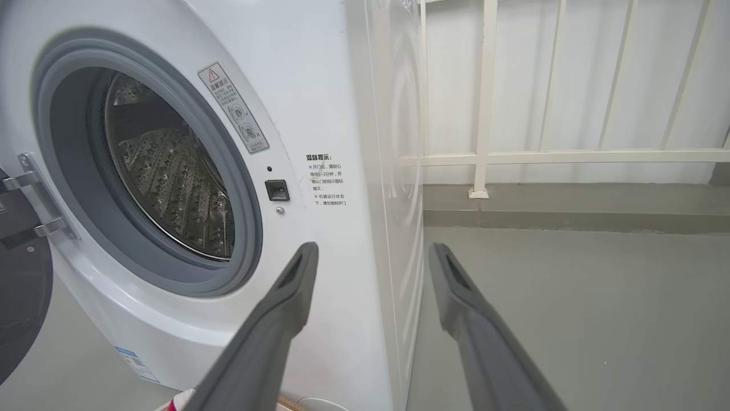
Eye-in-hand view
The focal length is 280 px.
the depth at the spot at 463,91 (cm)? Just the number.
100.8
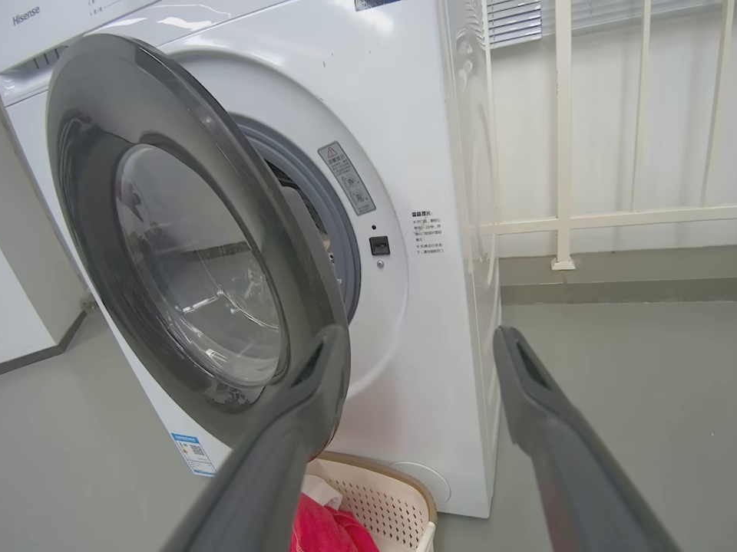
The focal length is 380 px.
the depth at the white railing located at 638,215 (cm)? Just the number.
108.4
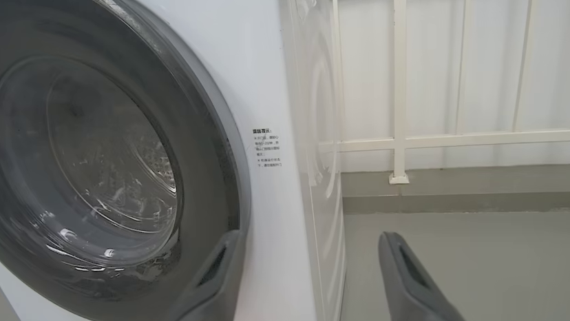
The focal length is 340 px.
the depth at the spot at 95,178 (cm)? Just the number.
52.4
